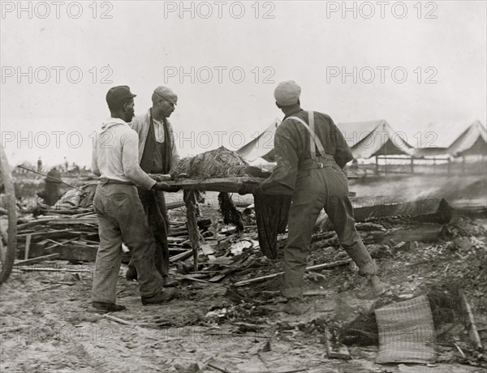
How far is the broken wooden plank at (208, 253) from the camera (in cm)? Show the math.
Edges: (202, 244), (214, 260)
Physical size ≈ 29.6 cm
Size in the image = √((214 - 202)² + (260 - 244)²) = 20 px
Focal length ≈ 520 px
Depth = focal length · physical size / size in the image = 520 · 29.6 / 20 = 769.6 cm
